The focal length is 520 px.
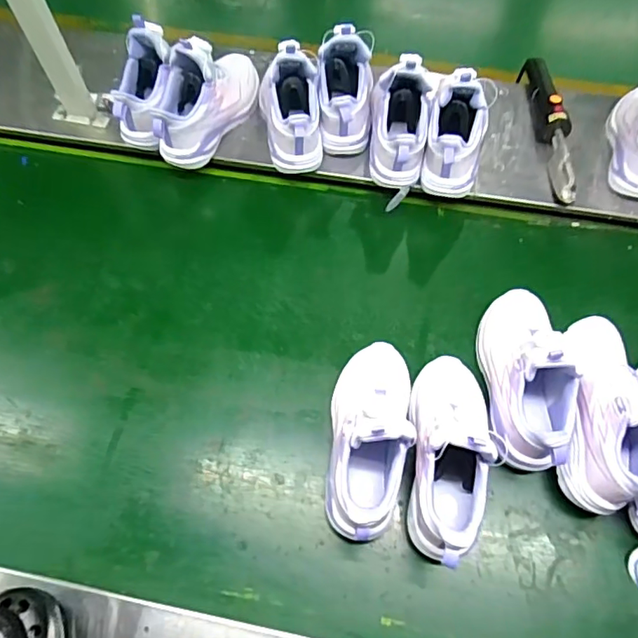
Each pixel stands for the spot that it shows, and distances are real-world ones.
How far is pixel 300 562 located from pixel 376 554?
8.2 centimetres

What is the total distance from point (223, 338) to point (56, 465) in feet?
0.793

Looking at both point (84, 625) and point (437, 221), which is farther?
point (437, 221)

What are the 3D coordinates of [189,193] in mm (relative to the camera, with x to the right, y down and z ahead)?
(-198, -192, 802)

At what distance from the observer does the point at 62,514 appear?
0.583 metres

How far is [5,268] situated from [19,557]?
0.378 metres

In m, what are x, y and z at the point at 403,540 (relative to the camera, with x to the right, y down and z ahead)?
(0.091, 0.240, 0.568)

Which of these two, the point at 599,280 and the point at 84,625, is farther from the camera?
the point at 599,280

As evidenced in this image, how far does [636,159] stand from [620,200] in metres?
0.065

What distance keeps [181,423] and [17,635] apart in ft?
0.851

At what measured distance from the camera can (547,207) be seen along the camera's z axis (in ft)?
2.439

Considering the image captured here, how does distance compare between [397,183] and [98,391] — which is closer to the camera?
[98,391]

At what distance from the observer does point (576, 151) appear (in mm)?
766

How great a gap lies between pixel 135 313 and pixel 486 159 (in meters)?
0.555

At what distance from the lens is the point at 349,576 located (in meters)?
0.551

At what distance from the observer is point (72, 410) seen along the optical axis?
63.7 centimetres

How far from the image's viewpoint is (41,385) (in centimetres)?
65.1

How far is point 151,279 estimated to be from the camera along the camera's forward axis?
0.733 meters

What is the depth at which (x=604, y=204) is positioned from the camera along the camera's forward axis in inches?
30.66

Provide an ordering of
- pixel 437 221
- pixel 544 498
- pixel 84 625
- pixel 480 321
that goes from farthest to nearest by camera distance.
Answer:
pixel 437 221
pixel 480 321
pixel 544 498
pixel 84 625

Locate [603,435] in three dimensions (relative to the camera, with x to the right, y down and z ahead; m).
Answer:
(0.290, 0.119, 0.534)

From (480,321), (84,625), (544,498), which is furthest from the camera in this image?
(480,321)

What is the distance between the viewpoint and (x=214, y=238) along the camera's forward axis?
785 millimetres
